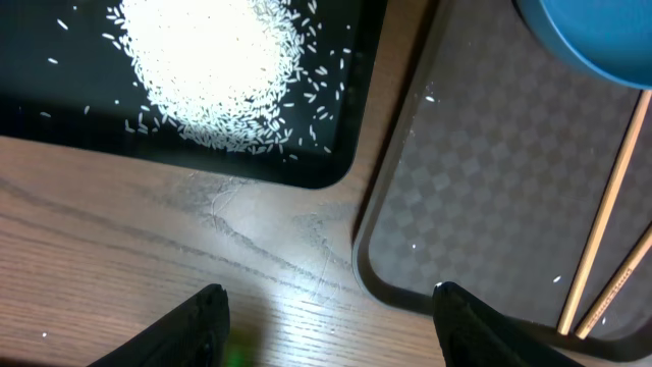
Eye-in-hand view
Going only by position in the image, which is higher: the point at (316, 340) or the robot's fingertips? The robot's fingertips
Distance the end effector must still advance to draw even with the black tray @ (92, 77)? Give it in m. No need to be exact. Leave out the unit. 0.16
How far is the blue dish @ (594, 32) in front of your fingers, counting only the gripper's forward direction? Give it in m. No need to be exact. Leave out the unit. 0.19
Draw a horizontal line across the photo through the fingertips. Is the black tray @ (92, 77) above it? Yes
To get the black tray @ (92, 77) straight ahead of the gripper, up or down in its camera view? up
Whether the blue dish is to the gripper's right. Yes
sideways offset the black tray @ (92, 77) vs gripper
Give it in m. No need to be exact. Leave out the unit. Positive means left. 0.16
